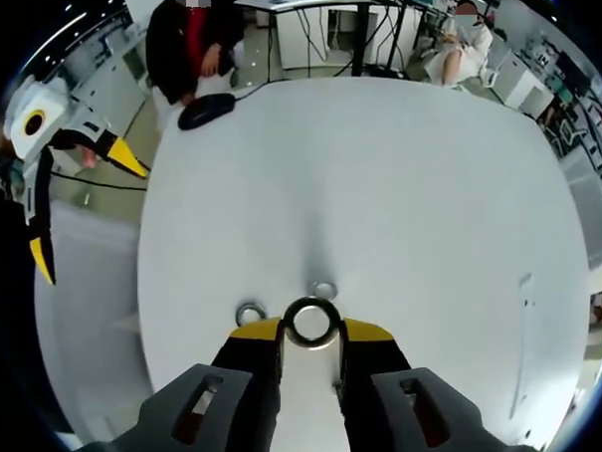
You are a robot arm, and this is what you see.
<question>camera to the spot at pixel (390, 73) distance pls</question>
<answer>133.6 centimeters</answer>
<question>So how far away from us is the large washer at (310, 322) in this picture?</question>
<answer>20.1 centimeters</answer>
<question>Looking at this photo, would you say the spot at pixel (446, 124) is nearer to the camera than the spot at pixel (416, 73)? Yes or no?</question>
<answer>yes</answer>
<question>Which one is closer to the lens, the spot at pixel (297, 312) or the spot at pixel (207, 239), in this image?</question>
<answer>the spot at pixel (297, 312)</answer>
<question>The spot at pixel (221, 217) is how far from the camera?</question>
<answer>24.6 centimeters</answer>
